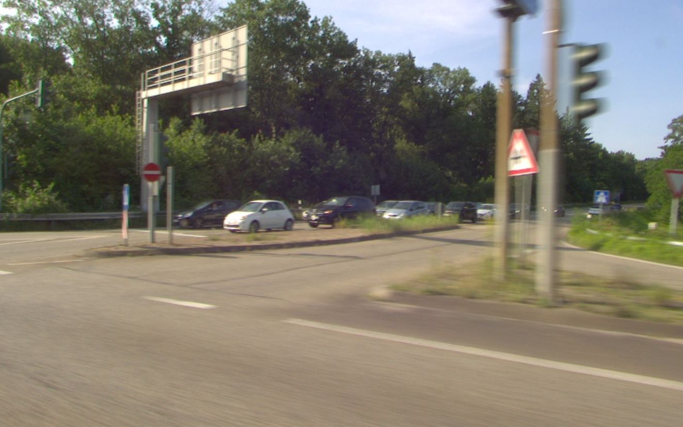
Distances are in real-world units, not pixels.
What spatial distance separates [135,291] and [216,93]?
56.9 feet

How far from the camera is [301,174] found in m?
44.3

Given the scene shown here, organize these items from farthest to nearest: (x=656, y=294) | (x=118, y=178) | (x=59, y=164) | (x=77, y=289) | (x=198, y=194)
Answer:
(x=198, y=194), (x=118, y=178), (x=59, y=164), (x=77, y=289), (x=656, y=294)

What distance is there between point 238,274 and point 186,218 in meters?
15.5

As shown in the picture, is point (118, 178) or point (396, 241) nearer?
point (396, 241)

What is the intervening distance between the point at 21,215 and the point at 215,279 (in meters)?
18.7

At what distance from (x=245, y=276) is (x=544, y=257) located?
5971mm

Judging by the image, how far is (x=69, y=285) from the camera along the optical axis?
8.79 metres

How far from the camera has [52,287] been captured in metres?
8.70

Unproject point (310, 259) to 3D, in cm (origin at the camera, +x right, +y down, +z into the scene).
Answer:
(-85, 122, 1405)

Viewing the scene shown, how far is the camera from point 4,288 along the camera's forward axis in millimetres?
8530

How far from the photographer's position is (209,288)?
8947 millimetres

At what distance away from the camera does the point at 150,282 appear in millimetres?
9456

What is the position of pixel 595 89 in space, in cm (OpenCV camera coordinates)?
(351, -165, 691)

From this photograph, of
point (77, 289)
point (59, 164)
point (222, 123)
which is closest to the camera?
point (77, 289)

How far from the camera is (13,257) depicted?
12.9 metres

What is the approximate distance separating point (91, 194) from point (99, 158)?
2.17 metres

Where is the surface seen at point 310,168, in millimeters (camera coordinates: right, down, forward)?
(-2733, -3895, 44824)

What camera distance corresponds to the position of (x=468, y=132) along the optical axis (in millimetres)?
66777

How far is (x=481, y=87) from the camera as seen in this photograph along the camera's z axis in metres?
66.0

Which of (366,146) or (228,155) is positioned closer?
(228,155)

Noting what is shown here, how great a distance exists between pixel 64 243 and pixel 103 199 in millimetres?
12286

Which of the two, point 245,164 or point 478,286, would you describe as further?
point 245,164
